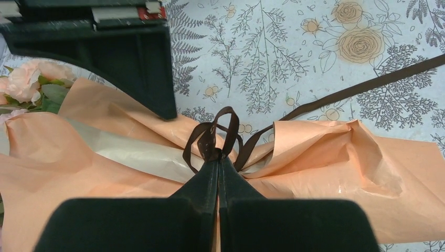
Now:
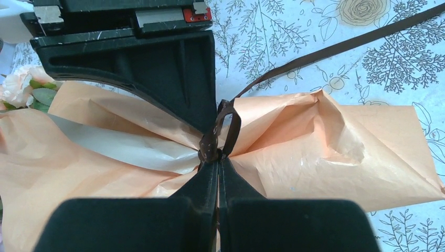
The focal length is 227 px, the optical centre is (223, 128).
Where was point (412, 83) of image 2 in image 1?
[400, 122]
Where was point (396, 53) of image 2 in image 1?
[387, 93]
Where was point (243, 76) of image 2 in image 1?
[244, 98]
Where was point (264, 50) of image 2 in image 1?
[266, 75]
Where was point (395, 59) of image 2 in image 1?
[387, 98]
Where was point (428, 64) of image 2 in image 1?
[415, 106]
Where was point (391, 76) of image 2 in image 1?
[381, 113]
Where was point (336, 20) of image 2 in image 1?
[335, 54]
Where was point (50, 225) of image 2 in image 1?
on the gripper
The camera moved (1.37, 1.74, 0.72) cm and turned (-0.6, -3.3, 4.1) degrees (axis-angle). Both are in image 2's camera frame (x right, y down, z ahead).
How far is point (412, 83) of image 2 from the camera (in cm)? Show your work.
Same point in image 1: (400, 122)
Lens distortion: small
With the camera's turn undone = (400, 122) rotated by (0.6, 3.3, -4.1) degrees = (421, 106)
Shift in y = 106 - 83 = 23 px
Pixels from centre = 106 - 128 = -22 px
Depth = (focal length * move down - pixels from centre * move ahead) / shift = (227 * 1.74 - (-22) * 0.72) / 23 = (394.98 - (-15.84)) / 23 = 410.82 / 23 = 17.9 cm
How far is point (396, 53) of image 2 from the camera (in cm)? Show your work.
Same point in image 1: (387, 93)
Lens distortion: small
With the camera's turn undone = (387, 93) rotated by (0.6, 3.3, -4.1) degrees = (405, 76)
Shift in y = 76 - 53 = 23 px
Pixels from centre = 76 - 128 = -52 px
Depth = (focal length * move down - pixels from centre * move ahead) / shift = (227 * 1.74 - (-52) * 0.72) / 23 = (394.98 - (-37.44)) / 23 = 432.42 / 23 = 18.8 cm
